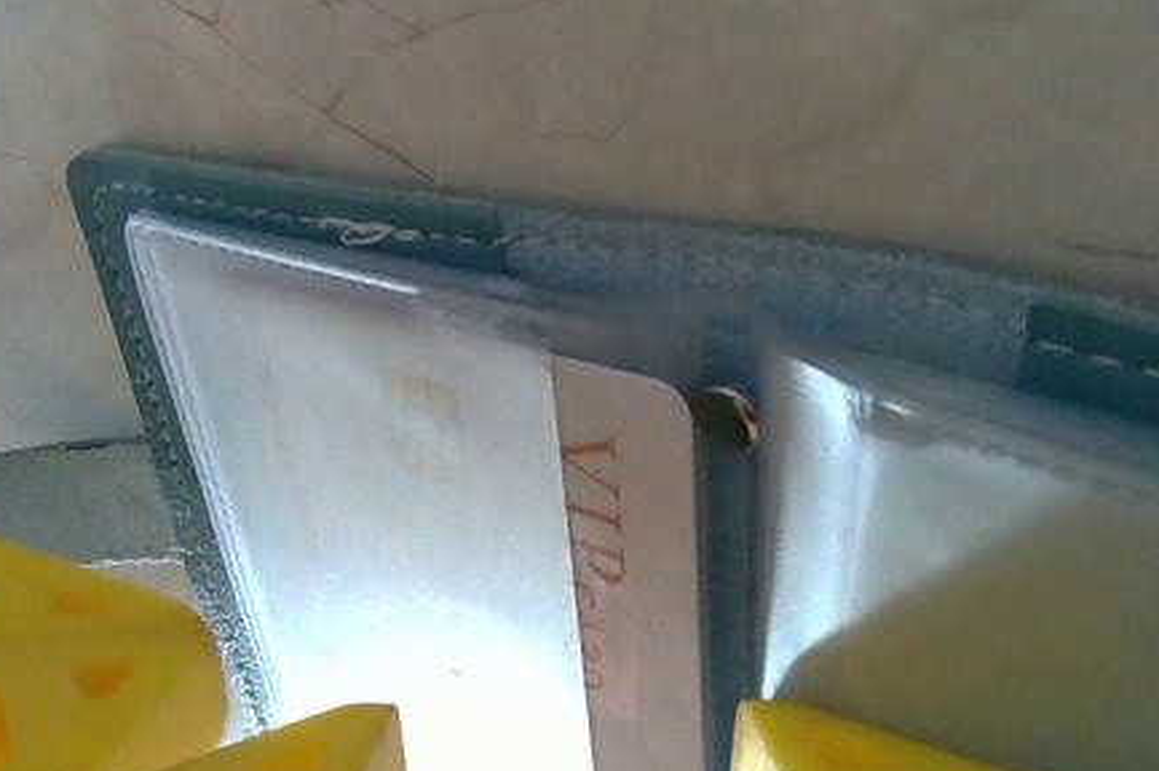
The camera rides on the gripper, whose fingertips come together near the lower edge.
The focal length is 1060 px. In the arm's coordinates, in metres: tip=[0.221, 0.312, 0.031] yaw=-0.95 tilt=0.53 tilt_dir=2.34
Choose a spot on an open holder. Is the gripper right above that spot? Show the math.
Open holder: at (857, 287)
Where the gripper would land: (619, 679)
Gap right in the image ≈ 0.015 m
Gap up in the image ≈ 0.042 m
Image right, in the arm's axes = (cos(yaw), sin(yaw)) = (cos(-0.95), sin(-0.95)) = (0.582, -0.813)
Image up, in the arm's axes = (-sin(yaw), cos(yaw)) = (0.813, 0.582)
Move = gap right × image right + gap up × image up = 0.015 × (0.582, -0.813) + 0.042 × (0.813, 0.582) = (0.043, 0.012) m
New position = tip + move = (0.221, 0.312) + (0.043, 0.012) = (0.264, 0.324) m
Distance to move = √(0.043² + 0.012²) = 0.045 m
Lined up (within 0.02 m)? 0.045 ≥ 0.02, so no
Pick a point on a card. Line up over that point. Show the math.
Card: at (603, 520)
Where the gripper would land: (619, 679)
Gap right in the image ≈ -0.002 m
Gap up in the image ≈ 0.018 m
Image right, in the arm's axes = (cos(yaw), sin(yaw)) = (cos(-0.95), sin(-0.95)) = (0.582, -0.813)
Image up, in the arm's axes = (-sin(yaw), cos(yaw)) = (0.813, 0.582)
Move = gap right × image right + gap up × image up = -0.002 × (0.582, -0.813) + 0.018 × (0.813, 0.582) = (0.013, 0.012) m
New position = tip + move = (0.221, 0.312) + (0.013, 0.012) = (0.234, 0.324) m
Distance to move = √(0.013² + 0.012²) = 0.018 m
Lined up to begin with (within 0.02 m)? 0.018 < 0.02, so yes
